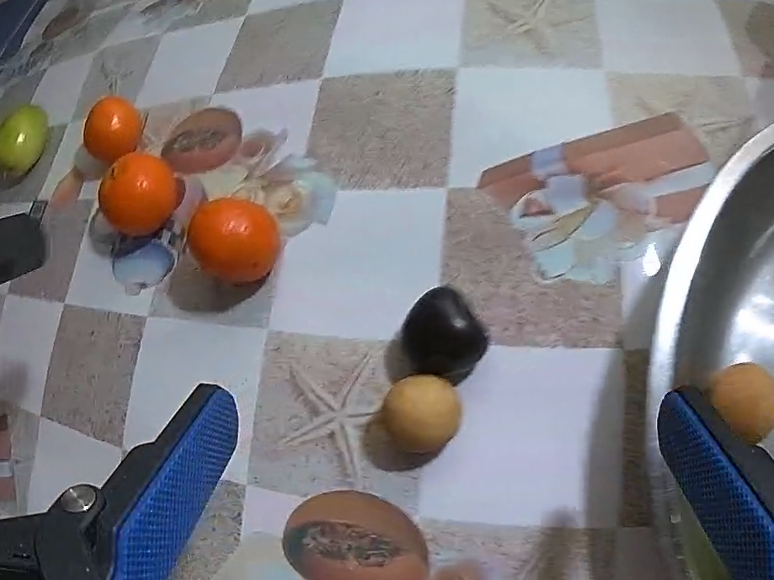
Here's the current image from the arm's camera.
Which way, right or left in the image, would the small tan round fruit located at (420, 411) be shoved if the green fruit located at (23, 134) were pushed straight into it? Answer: right
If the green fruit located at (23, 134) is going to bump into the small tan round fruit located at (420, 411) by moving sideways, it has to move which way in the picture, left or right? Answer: right
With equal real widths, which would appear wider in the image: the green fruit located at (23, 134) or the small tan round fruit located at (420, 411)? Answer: the small tan round fruit
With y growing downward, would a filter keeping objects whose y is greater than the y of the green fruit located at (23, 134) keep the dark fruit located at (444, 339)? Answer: yes
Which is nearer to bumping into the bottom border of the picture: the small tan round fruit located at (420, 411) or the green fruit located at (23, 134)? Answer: the small tan round fruit
